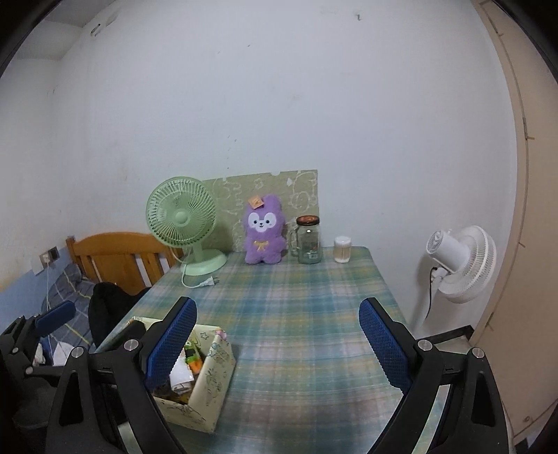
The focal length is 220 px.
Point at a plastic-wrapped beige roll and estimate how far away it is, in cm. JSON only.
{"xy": [341, 244], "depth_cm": 63.5}
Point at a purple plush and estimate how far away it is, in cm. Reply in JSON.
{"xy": [264, 222], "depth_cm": 67.8}
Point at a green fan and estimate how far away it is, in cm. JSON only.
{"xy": [181, 212], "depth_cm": 54.8}
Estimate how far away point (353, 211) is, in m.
0.714
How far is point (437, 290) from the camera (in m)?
0.617
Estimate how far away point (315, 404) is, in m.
0.253
